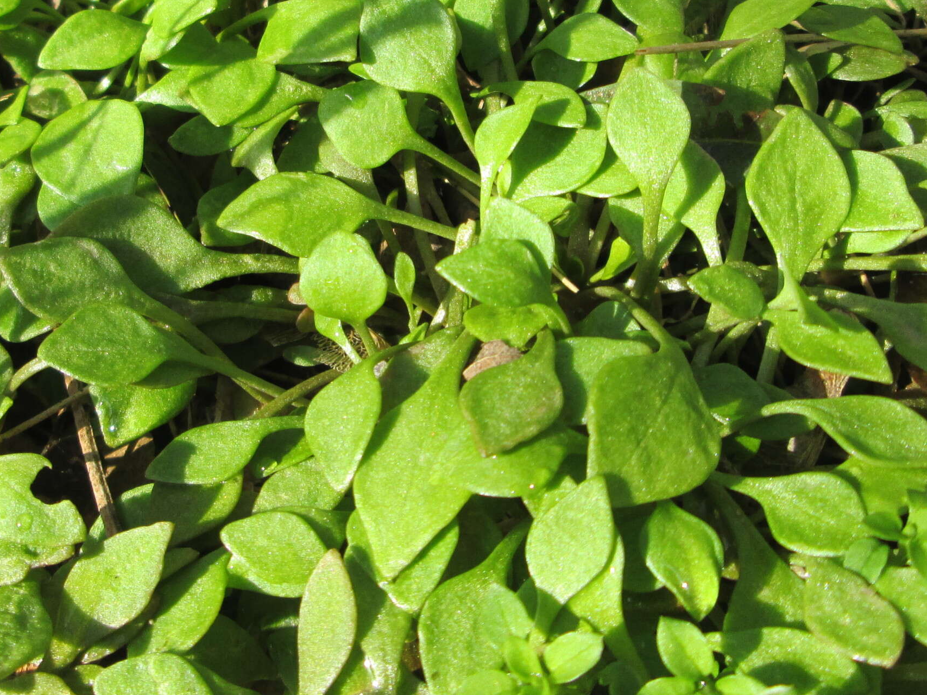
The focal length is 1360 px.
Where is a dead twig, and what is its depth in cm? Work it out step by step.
Position in the image: (92, 460)
Edge pixels: (69, 378), (113, 533)
Span in the image = √((113 − 69)² + (533 − 378)²) = 161 px
True span ≈ 3.1 cm
Depth = focal length × true span / span in the image = 1360 × 3.1 / 161 = 26.2 cm
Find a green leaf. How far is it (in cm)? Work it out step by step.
Position in the image: (398, 476)
Edge pixels: (380, 577), (455, 337)
Span in the image = √((455 − 380)² + (577 − 337)²) = 251 px
True span ≈ 4.1 cm
Depth = focal length × true span / span in the image = 1360 × 4.1 / 251 = 22.2 cm
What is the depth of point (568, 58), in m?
0.274
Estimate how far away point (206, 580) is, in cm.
23.1
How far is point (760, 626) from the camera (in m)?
0.218
